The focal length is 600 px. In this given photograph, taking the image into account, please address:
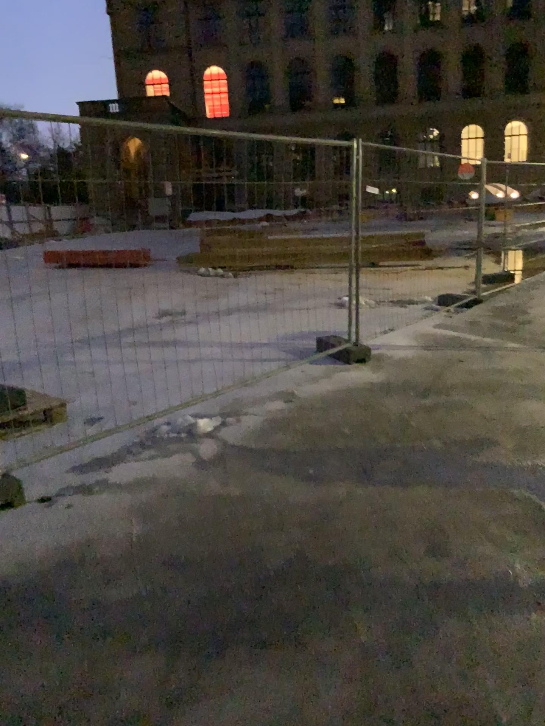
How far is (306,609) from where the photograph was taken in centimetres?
225

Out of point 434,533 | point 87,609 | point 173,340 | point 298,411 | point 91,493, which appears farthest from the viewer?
point 298,411

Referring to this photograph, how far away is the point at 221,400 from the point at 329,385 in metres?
0.87

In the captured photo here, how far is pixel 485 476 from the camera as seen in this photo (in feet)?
10.7

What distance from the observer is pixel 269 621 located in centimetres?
220

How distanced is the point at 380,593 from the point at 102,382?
209 cm

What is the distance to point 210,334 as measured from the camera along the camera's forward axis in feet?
13.9

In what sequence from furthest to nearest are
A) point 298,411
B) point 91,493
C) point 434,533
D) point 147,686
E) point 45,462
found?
point 298,411 → point 45,462 → point 91,493 → point 434,533 → point 147,686

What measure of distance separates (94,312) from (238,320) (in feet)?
3.90

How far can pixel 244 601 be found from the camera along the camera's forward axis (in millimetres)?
2312

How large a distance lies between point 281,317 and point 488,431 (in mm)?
1733

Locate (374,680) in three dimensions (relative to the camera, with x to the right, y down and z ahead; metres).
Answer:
(0.33, 1.03, 1.90)

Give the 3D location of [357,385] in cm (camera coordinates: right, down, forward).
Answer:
(68, 24, 475)

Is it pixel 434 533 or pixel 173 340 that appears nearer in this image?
pixel 434 533

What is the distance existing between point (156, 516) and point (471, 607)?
1.50m

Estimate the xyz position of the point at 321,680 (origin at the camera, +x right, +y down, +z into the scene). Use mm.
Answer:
(157, 1033, 1913)

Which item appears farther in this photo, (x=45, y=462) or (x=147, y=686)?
(x=45, y=462)

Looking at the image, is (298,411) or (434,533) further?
(298,411)

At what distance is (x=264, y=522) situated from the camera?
2.88m

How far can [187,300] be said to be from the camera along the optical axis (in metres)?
4.03

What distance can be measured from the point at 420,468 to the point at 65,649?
207cm

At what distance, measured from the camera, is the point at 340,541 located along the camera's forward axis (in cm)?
269

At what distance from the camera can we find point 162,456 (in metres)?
3.63
